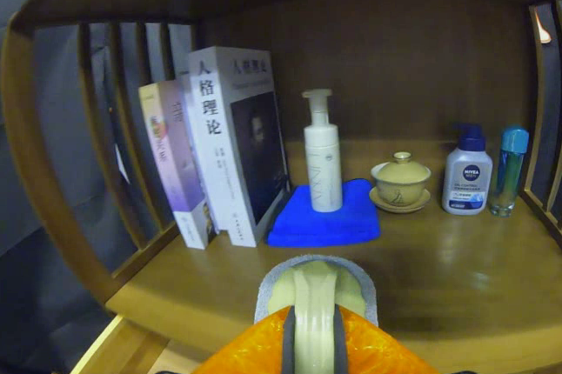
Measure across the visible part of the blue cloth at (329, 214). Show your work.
Actual span ≈ 13.0 cm
Endpoints: (276, 220), (375, 209)
Span in pixels = √((375 - 276)² + (220 - 209)²) = 100 px
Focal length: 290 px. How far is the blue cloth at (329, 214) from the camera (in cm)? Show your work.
Depth = focal length × actual span / span in pixels = 290 × 13.0 / 100 = 37.7 cm
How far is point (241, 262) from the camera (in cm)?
32.6
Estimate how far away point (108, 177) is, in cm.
26.8
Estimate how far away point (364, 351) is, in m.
0.093
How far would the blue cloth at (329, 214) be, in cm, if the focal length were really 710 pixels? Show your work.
Depth = focal length × actual span / span in pixels = 710 × 13.0 / 100 = 92.3 cm
